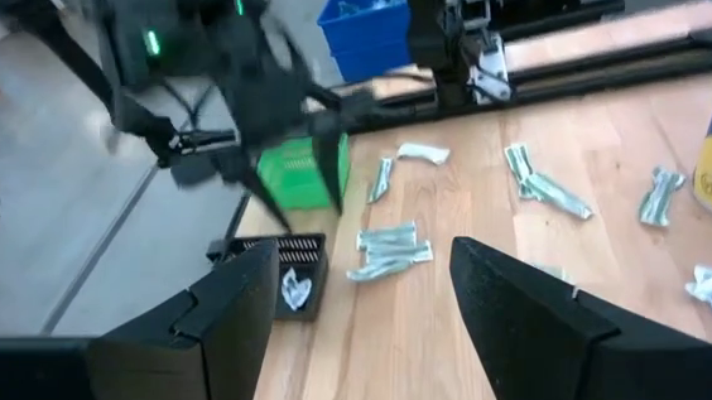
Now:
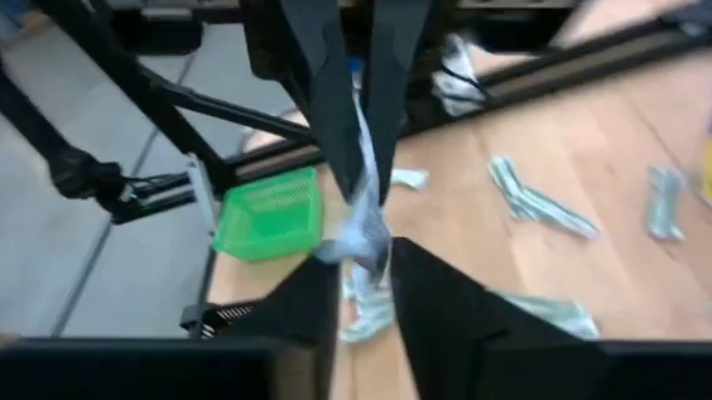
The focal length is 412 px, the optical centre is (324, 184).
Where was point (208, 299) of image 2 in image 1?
[235, 235]
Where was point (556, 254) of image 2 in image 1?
[552, 230]
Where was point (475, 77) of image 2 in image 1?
[506, 74]
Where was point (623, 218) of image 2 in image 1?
[619, 207]
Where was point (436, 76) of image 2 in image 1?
[471, 68]
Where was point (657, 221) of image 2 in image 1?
[649, 211]
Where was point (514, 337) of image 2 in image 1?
on the gripper
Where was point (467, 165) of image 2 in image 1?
[487, 149]
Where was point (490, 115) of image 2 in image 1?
[516, 109]
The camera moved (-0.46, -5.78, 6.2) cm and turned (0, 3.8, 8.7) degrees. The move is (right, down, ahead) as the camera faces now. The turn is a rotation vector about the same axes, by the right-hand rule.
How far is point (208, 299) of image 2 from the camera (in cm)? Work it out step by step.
Match in image 1: (235, 235)
Lens distortion: small
Without the rotation = (235, 235) rotated by (0, -3.8, -8.7) degrees = (215, 251)
Shift in y = 251 − 299 = -48 px
Pixels from centre = 251 − 184 = 67 px
Depth = (focal length × move down − pixels from centre × move ahead) ÷ shift = (412 × (-5.78) − 67 × 6.2) ÷ (-48) = (-2381.36 − 415.4) ÷ (-48) = -2796.76 ÷ (-48) = 58.3 cm
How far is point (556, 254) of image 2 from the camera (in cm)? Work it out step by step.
Match in image 1: (552, 230)
Lens distortion: small
Without the rotation = (552, 230) rotated by (0, -3.8, -8.7) degrees = (522, 197)
Shift in y = 197 − 254 = -57 px
Pixels from centre = 197 − 184 = 13 px
Depth = (focal length × move down − pixels from centre × move ahead) ÷ shift = (412 × (-5.78) − 13 × 6.2) ÷ (-57) = (-2381.36 − 80.6) ÷ (-57) = -2461.96 ÷ (-57) = 43.2 cm
